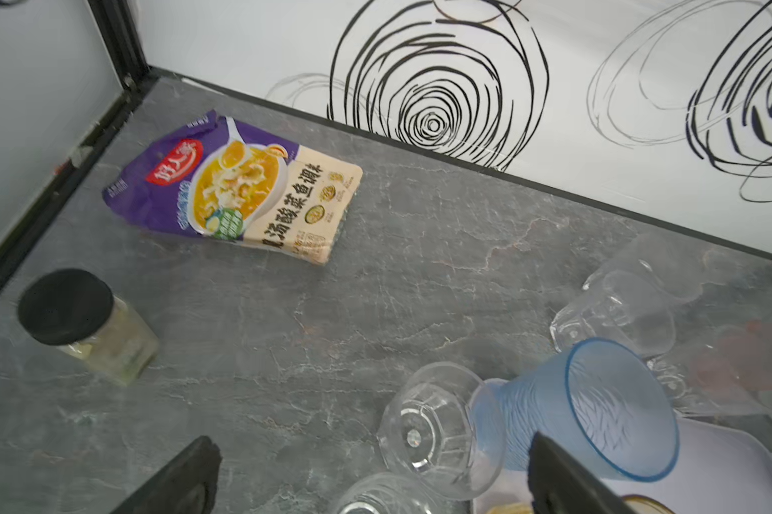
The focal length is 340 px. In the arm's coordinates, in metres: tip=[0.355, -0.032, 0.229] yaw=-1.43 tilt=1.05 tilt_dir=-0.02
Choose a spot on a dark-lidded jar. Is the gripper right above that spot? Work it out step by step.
Dark-lidded jar: at (73, 317)
Where the gripper would land: (302, 470)
Gap right in the picture ≈ -0.150 m
Gap up in the picture ≈ 0.070 m
Picture right, in the arm's axes = (cos(yaw), sin(yaw)) = (cos(-1.43), sin(-1.43)) = (0.140, -0.990)
Picture up, in the arm's axes = (-sin(yaw), cos(yaw)) = (0.990, 0.140)
Move = gap right × picture right + gap up × picture up = -0.150 × (0.140, -0.990) + 0.070 × (0.990, 0.140) = (0.048, 0.158) m
Goal = tip + move = (0.355, -0.032) + (0.048, 0.158) = (0.403, 0.126) m
Distance to move = √(0.048² + 0.158²) = 0.165 m
Lined up (within 0.02 m)? 0.165 ≥ 0.02, so no
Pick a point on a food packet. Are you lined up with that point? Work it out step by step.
Food packet: at (235, 189)
Where the gripper would land: (302, 470)
Gap right in the picture ≈ -0.101 m
Gap up in the picture ≈ 0.247 m
Picture right, in the arm's axes = (cos(yaw), sin(yaw)) = (cos(-1.43), sin(-1.43)) = (0.140, -0.990)
Picture up, in the arm's axes = (-sin(yaw), cos(yaw)) = (0.990, 0.140)
Move = gap right × picture right + gap up × picture up = -0.101 × (0.140, -0.990) + 0.247 × (0.990, 0.140) = (0.230, 0.135) m
Goal = tip + move = (0.355, -0.032) + (0.230, 0.135) = (0.585, 0.103) m
Distance to move = √(0.230² + 0.135²) = 0.267 m
Lined up (within 0.02 m)? 0.267 ≥ 0.02, so no
